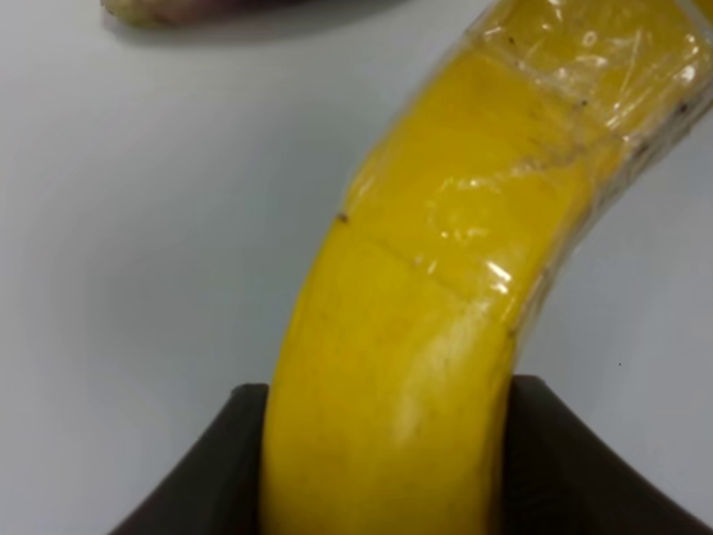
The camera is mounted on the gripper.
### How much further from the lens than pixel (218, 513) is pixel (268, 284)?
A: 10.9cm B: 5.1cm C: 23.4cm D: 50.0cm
C

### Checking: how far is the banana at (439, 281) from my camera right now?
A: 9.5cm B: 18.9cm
A

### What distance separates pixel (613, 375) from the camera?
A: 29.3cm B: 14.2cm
A

